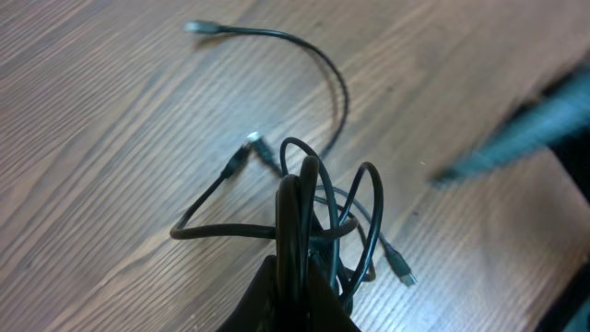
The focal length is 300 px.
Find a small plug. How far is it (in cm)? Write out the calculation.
Position in the image: (396, 261)
Edges: (384, 243), (412, 285)
Size in the image = √((412 - 384)² + (285 - 243)²) = 50 px
Real size ≈ 5.4 cm
Depth = focal length × real size / size in the image = 300 × 5.4 / 50 = 32.4 cm
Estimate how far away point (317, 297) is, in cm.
6.8
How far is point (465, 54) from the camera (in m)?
0.356
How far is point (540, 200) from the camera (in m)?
0.354
